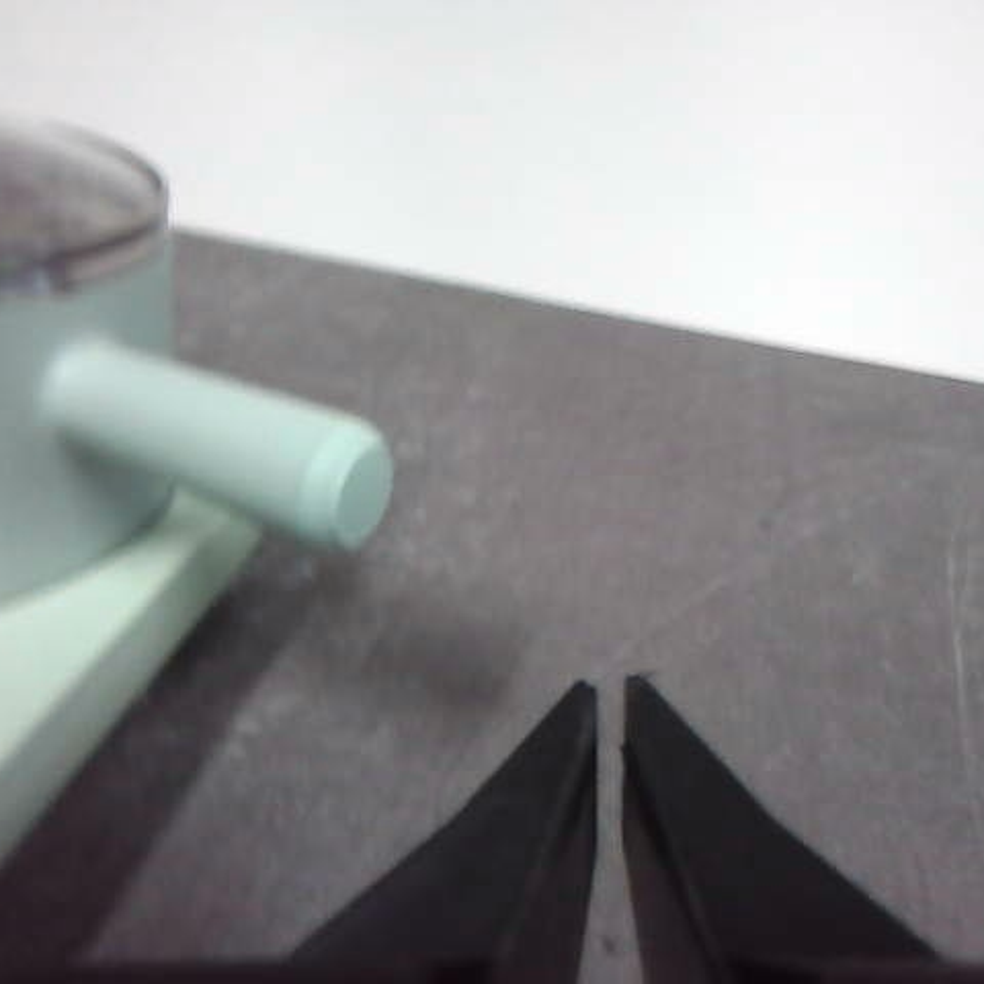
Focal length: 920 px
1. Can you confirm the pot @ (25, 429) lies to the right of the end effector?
no
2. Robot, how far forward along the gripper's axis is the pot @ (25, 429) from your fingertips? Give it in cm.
11.3 cm
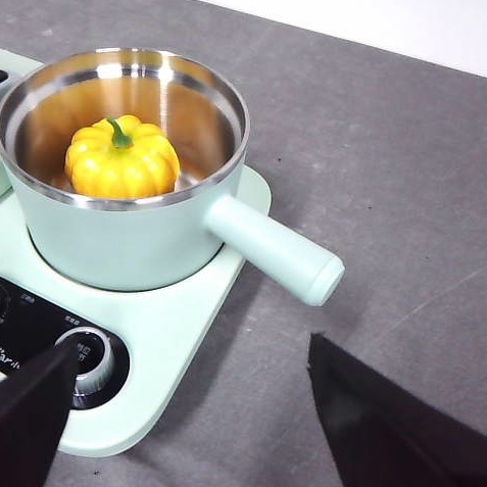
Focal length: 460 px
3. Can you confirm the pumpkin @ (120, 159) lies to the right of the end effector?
no
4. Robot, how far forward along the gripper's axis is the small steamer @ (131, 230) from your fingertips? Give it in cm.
14.0 cm
